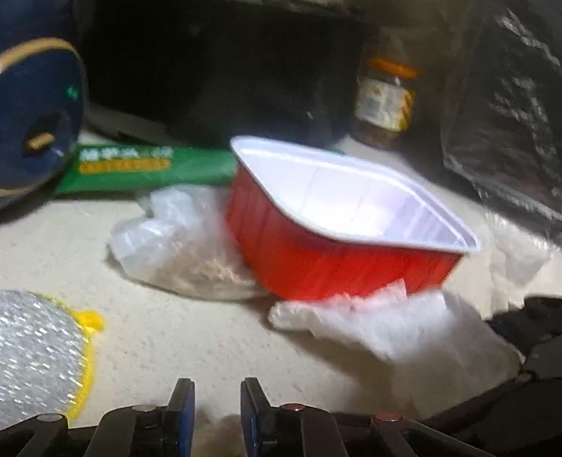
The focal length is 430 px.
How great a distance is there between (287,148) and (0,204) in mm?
207

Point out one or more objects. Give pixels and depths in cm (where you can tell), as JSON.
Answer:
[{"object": "green packet", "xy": [142, 168], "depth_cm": 31.8}, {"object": "clear plastic bag", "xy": [166, 244]}, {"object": "paper towel", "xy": [397, 330], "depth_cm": 21.1}, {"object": "red tray", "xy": [316, 261], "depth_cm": 22.1}]

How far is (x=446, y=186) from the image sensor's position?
1.616 ft

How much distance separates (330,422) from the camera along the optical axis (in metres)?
0.09

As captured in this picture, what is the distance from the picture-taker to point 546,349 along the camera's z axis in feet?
0.56

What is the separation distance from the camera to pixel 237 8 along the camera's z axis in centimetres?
31.0

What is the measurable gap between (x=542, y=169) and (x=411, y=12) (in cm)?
33.1

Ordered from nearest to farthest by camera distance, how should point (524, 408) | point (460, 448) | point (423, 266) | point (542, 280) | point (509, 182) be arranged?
point (460, 448)
point (524, 408)
point (423, 266)
point (542, 280)
point (509, 182)

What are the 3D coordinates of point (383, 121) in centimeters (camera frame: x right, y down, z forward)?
(13.0, -13.5, 51.8)

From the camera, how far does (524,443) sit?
0.379 ft

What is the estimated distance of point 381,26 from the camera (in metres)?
0.58

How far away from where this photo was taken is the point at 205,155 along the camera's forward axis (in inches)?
13.08

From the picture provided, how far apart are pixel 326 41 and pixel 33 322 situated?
302 mm

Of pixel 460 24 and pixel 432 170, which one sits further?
pixel 432 170

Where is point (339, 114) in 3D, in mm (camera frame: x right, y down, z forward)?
(58, -108, 398)

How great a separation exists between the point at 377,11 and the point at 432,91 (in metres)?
0.15

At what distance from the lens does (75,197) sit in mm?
327

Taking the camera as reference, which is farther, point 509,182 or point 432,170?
point 432,170
